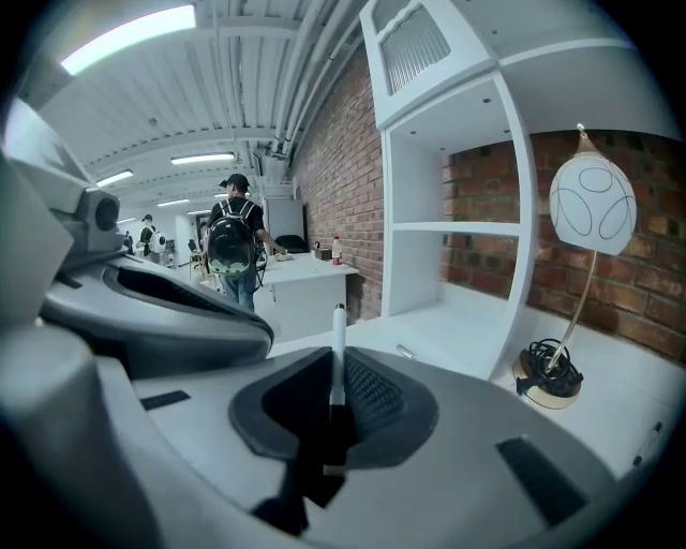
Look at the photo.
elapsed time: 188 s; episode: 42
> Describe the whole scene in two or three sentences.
The view is of a large indoor room with a white ceiling, exposed pipes and strip lights, and a brick wall along the right. Grey and black gripper parts fill the foreground, with a white shelf unit and a lamp with a patterned white shade beside them. Further back, a person in a dark cap and backpack stands by a white table.
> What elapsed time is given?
The elapsed time given is 188 s.
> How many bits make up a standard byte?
Eight bits
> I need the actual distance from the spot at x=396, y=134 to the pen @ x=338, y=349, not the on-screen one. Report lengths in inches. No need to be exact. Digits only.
18
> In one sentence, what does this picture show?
A fisheye view from a robotic gripper shows a white desk with shelves and a lamp against a brick wall, with people wearing backpacks further back in the room.
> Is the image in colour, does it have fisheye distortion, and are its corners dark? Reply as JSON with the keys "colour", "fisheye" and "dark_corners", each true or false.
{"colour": true, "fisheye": true, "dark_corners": true}
